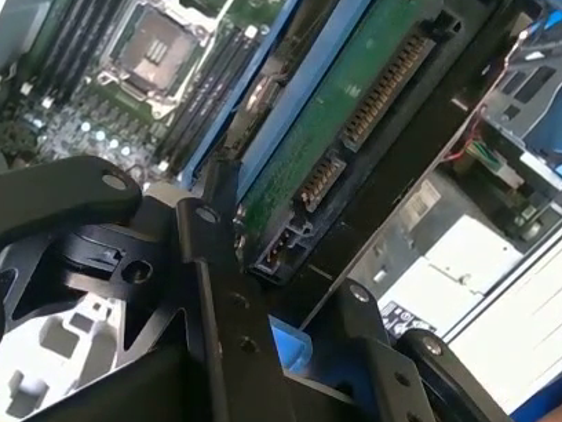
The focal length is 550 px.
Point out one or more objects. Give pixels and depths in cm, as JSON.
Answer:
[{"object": "disk", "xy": [356, 122], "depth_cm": 12.1}]

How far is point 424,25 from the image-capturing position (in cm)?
11.3

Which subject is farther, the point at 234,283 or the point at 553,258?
the point at 553,258

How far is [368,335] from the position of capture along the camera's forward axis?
0.385 feet

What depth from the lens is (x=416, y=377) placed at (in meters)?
0.101

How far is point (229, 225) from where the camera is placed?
0.121 m

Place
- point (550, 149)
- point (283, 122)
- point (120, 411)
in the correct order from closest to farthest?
point (120, 411) < point (283, 122) < point (550, 149)

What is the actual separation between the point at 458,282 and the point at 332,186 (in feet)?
1.079

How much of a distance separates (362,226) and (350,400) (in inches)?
1.59

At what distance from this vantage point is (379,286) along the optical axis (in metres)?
0.438

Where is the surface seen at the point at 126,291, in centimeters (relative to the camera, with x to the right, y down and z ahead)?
(-3.1, 1.6, 10.8)

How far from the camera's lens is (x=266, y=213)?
0.137 metres

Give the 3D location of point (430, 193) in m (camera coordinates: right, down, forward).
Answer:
(0.120, -0.014, 0.452)

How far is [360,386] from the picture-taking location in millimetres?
98

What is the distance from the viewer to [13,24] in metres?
0.398

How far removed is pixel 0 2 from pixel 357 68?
280 millimetres

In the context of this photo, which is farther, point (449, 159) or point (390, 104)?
point (449, 159)
